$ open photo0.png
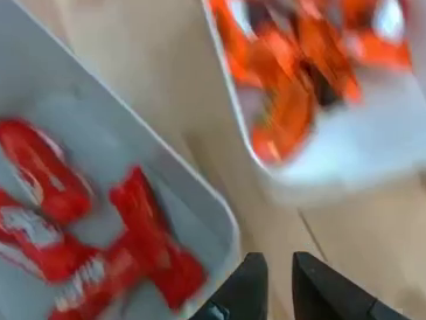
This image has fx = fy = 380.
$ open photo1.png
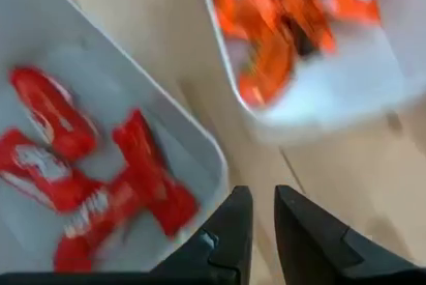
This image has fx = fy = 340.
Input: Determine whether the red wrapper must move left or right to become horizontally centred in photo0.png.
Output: right
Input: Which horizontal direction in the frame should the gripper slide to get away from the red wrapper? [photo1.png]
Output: right
